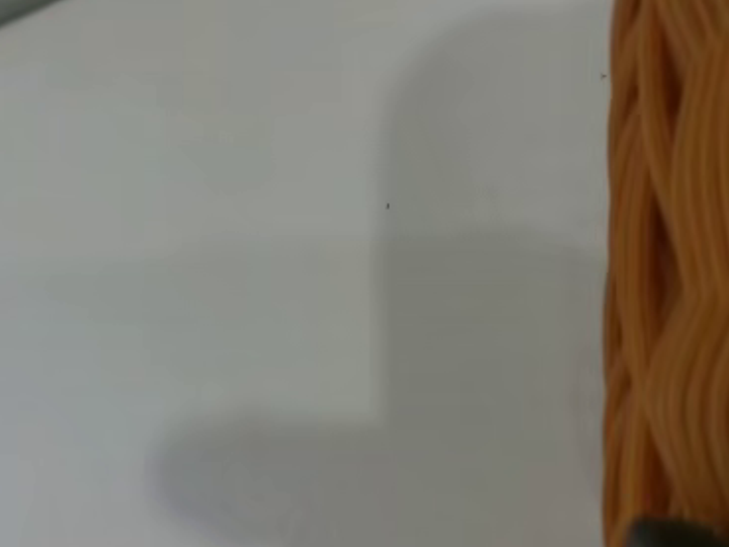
Depth estimate for the white table at 34,356, please. Measure in cm. Answer: 35.3
Is distance camera to the surface at 220,56 smaller than 80 centimeters? Reply YES or NO. Answer: YES
Depth reading at the surface at 42,166 (cm)? Answer: 37.3
Need depth of the surface at 366,530 from the camera. Measure in cm. Answer: 33.5
What's the camera's distance to the surface at 275,38 (cm)? Answer: 38.5
Report the point-to-point distance between the surface at 107,139 and the white table at 34,356. Measure in cm. Answer: 7.2
